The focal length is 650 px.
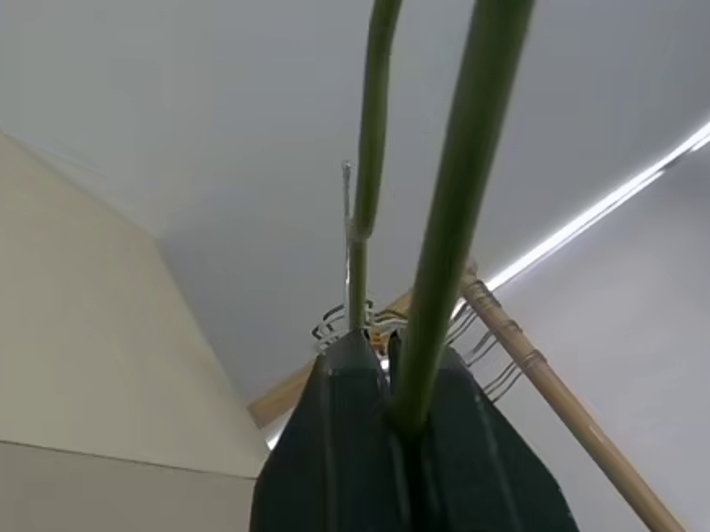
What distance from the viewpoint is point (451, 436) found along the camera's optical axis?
6.5 cm

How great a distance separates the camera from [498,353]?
803mm

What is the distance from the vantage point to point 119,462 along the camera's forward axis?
42.0cm

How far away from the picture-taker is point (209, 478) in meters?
0.54

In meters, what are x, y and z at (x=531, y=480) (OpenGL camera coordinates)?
(0.018, -0.022, -0.064)

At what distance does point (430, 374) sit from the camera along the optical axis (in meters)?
0.07

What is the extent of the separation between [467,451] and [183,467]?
48.7 cm

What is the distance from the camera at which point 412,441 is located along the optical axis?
6.8 cm

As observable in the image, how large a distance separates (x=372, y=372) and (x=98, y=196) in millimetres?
742

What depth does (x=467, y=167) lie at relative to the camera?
6.0cm

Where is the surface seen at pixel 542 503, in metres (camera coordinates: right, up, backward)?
(0.018, -0.023, -0.063)

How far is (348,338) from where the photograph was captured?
0.285ft

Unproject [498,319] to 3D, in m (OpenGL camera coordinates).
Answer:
(0.173, -0.065, -0.789)

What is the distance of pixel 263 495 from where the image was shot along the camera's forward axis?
0.06m

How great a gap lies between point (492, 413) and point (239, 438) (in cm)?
65.5
